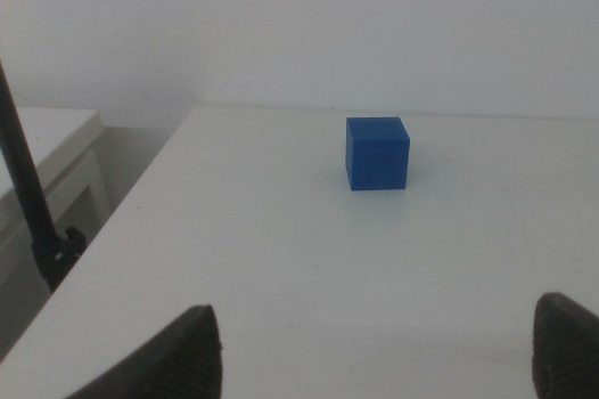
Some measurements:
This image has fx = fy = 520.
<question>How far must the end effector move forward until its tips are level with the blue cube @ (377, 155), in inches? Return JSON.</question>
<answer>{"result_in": 13.3}</answer>
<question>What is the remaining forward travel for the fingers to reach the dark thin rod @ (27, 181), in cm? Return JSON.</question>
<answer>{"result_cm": 31.2}</answer>
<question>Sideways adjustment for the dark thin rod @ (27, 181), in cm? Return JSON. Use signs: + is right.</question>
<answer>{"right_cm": -28.5}</answer>
